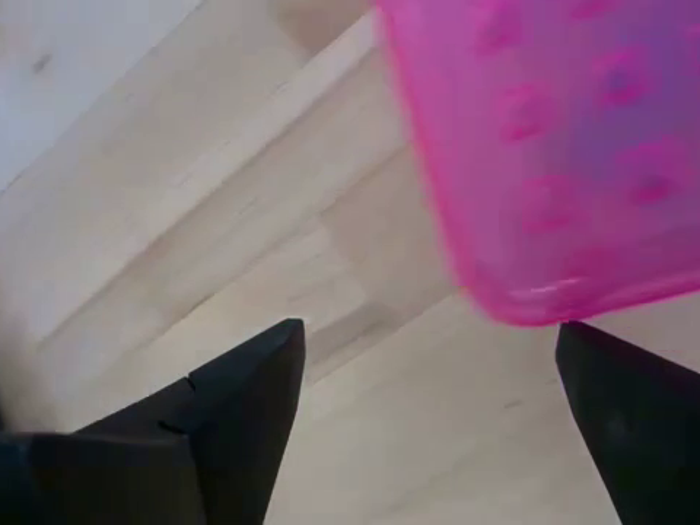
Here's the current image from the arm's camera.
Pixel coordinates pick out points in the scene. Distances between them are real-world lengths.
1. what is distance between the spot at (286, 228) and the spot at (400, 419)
7.3 centimetres.
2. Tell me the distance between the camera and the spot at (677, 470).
6.5 centimetres.
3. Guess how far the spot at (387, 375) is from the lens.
15.0 centimetres.
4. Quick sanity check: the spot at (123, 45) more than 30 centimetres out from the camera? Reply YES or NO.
NO.
